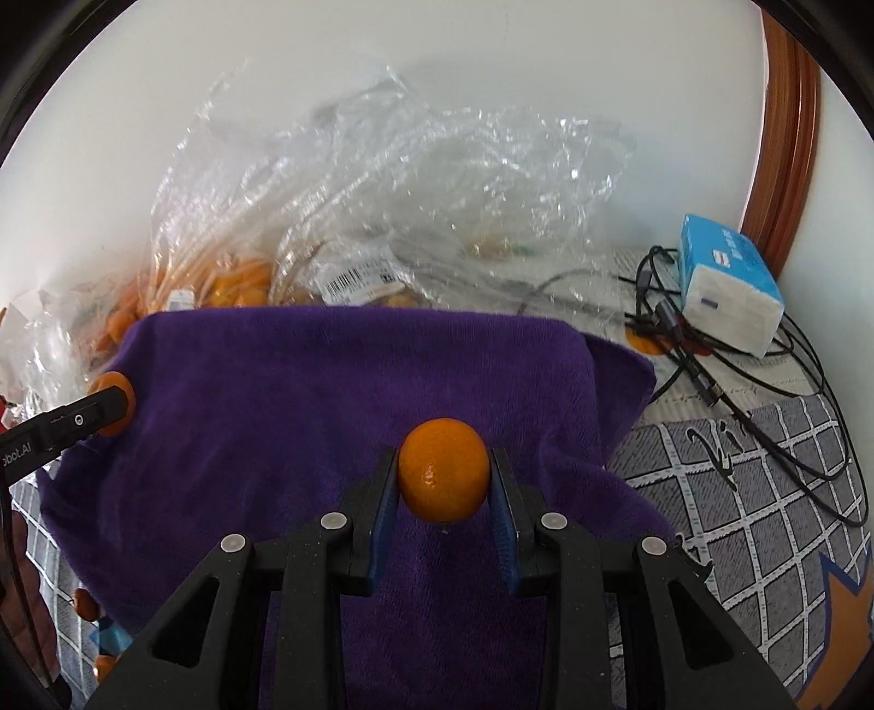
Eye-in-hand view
Which direction, left or right from the camera's perspective, does the large orange at (x=444, y=457) travel if someone pushes it directly away from the tissue pack? Answer in JSON.
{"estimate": "left"}
Measuring each object's horizontal distance from the right edge of the image, which is farther, the tissue pack or the large orange at (x=444, y=457)? Answer in JSON.
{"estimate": "the large orange"}
Seen through the front of a slide of this image, which side holds the purple towel at (x=262, y=410), right or left? Answer in JSON.
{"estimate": "left"}
To centre the purple towel at (x=262, y=410) in the shot, which way should the camera pan, left or right? Answer in JSON.
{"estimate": "left"}
Adding atmospheric haze in post, where far objects fade toward gray, which of the large orange at (x=444, y=457) or the tissue pack would fade more toward gray? Answer in JSON.
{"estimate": "the tissue pack"}
